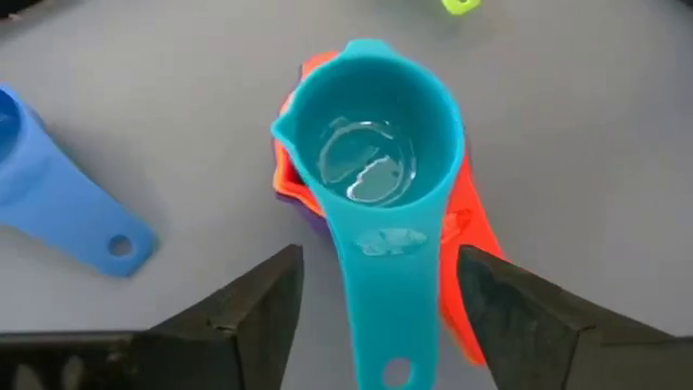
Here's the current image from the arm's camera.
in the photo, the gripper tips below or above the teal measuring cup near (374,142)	below
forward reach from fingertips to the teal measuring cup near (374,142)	65 millimeters
